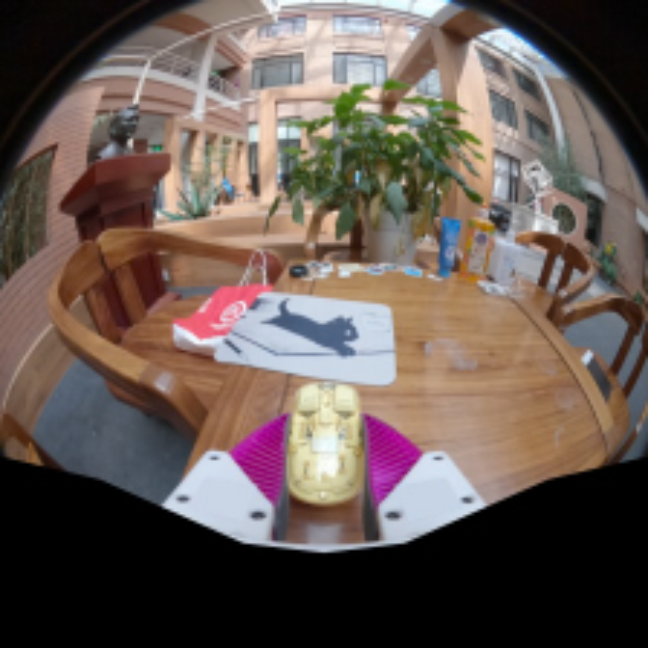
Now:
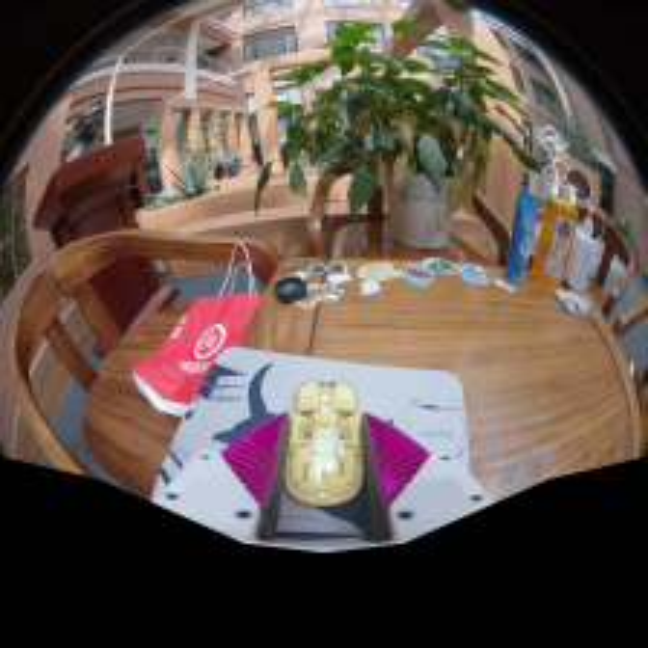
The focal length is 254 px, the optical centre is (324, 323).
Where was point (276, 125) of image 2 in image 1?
[275, 158]
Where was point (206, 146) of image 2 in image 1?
[208, 170]
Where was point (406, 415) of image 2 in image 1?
[359, 316]
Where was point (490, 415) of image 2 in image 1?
[407, 322]
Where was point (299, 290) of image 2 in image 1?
[304, 271]
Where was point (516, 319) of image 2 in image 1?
[436, 292]
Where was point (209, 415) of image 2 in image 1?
[256, 316]
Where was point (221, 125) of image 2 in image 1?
[223, 152]
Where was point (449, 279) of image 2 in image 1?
[396, 274]
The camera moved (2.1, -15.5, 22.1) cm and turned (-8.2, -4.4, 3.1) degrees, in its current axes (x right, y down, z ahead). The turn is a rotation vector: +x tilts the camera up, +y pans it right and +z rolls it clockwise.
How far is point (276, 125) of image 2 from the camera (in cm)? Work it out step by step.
In image 1: (275, 158)
Lens distortion: too large to triangulate
Estimated depth: about 328.7 cm
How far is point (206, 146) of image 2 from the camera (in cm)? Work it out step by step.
In image 1: (208, 170)
Lens distortion: too large to triangulate
Estimated depth: about 422.1 cm
